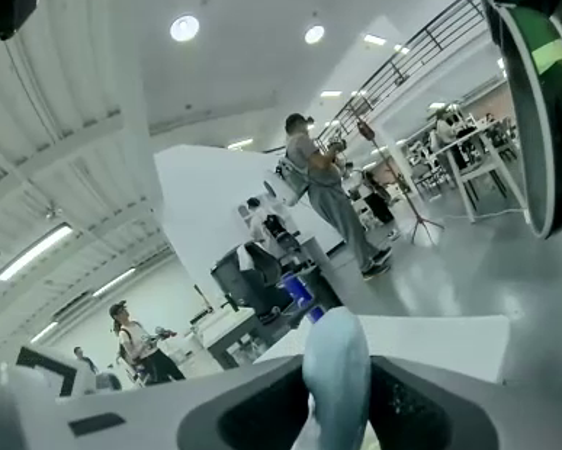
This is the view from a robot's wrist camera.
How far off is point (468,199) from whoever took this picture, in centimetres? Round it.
146cm

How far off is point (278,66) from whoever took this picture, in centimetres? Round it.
525cm

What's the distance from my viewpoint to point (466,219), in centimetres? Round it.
166cm

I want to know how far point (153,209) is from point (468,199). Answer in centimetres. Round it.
404cm

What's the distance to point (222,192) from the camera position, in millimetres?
4027mm

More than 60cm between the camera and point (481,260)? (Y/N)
Y

